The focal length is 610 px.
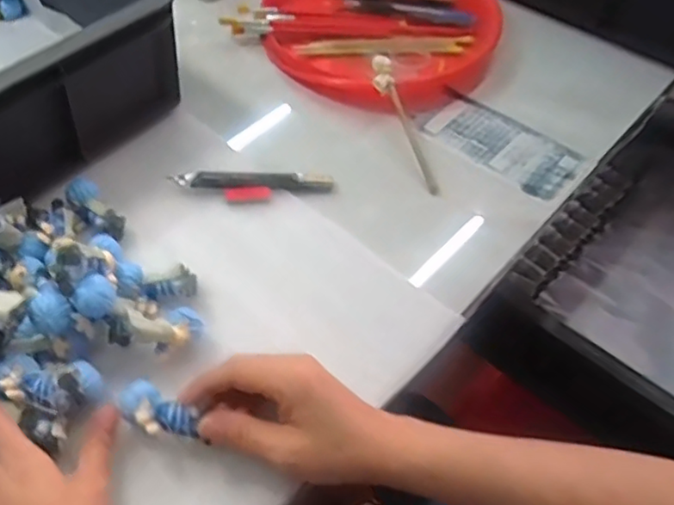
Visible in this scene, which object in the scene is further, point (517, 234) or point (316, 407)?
point (517, 234)

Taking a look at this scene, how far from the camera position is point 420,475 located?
0.362 meters

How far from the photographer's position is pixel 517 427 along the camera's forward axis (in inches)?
31.57

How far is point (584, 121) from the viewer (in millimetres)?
665

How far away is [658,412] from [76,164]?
22.95 inches

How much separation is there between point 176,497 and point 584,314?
55.5 centimetres

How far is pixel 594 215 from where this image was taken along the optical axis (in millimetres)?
837

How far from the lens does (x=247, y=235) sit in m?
0.500

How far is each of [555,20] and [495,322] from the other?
352mm

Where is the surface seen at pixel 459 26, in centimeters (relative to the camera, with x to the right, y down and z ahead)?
(12.8, -24.7, 69.5)

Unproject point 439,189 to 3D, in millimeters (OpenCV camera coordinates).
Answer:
(85, -55, 556)

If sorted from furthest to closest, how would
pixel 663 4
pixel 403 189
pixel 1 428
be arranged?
1. pixel 663 4
2. pixel 403 189
3. pixel 1 428

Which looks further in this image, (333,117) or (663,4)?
(663,4)

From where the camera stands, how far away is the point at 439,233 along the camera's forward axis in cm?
53.0

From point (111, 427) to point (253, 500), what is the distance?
97mm

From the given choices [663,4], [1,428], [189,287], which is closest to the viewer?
[1,428]

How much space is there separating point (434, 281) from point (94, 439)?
285mm

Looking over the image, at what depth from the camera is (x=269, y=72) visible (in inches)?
25.36

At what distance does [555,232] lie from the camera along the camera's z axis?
0.804 m

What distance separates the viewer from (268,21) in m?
0.657

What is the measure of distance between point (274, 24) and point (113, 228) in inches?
12.45

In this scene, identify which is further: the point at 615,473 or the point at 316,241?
the point at 316,241

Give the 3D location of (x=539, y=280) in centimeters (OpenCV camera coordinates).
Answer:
(22.5, 3.1, 76.0)
